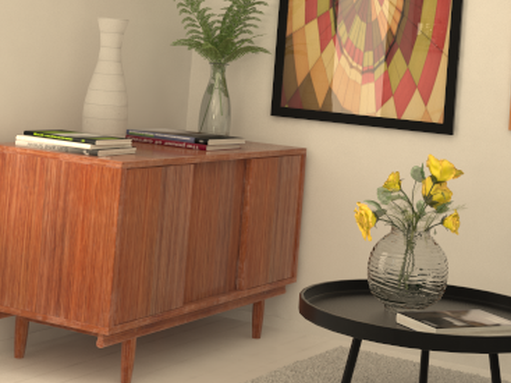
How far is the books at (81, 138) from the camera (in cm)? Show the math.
Endpoints: (23, 131), (131, 143)
Physical size ~ 35.8 cm
Apparent size = sqrt((131 - 23)**2 + (143 - 131)**2) = 109 px
Focal length ~ 1230 px
Depth = focal length * physical size / apparent size = 1230 * 35.8 / 109 = 404.0 cm
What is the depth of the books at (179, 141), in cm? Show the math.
Endpoints: (128, 136), (244, 144)
Physical size ~ 43.5 cm
Apparent size = sqrt((244 - 128)**2 + (144 - 136)**2) = 116 px
Depth = focal length * physical size / apparent size = 1230 * 43.5 / 116 = 461.2 cm
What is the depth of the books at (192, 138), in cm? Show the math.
Endpoints: (126, 133), (244, 142)
Physical size ~ 44.3 cm
Apparent size = sqrt((244 - 126)**2 + (142 - 133)**2) = 118 px
Depth = focal length * physical size / apparent size = 1230 * 44.3 / 118 = 461.8 cm
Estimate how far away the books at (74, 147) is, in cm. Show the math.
Endpoints: (15, 142), (134, 150)
Physical size ~ 39.6 cm
Apparent size = sqrt((134 - 15)**2 + (150 - 142)**2) = 119 px
Depth = focal length * physical size / apparent size = 1230 * 39.6 / 119 = 409.3 cm
